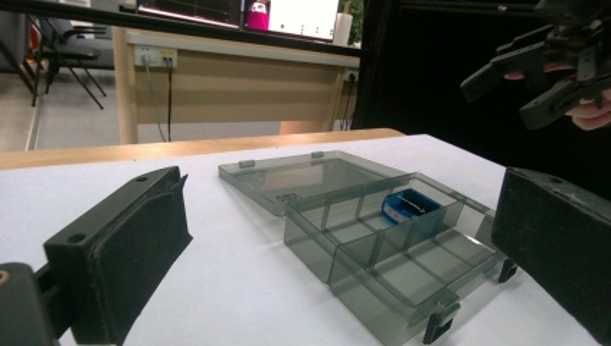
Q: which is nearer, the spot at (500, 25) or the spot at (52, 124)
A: It looks like the spot at (500, 25) is nearer.
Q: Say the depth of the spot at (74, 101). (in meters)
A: Close to 2.60 m.
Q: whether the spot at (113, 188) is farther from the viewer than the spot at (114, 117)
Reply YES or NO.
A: NO.
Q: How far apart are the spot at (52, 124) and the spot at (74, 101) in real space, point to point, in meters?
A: That's roughly 0.58 m.
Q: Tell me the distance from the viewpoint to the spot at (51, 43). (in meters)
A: About 2.62 m from the camera.
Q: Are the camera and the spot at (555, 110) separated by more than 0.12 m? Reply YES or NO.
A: YES.
